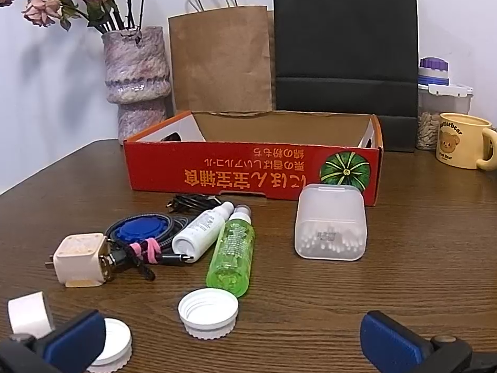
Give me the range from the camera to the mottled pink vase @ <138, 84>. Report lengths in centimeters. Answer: 70.0 cm
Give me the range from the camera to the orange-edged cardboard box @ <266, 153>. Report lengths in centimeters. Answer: 44.8 cm
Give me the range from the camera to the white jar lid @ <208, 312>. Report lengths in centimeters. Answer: 26.2 cm
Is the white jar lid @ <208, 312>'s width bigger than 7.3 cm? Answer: no
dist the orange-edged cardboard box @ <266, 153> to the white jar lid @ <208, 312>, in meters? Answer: 0.240 m
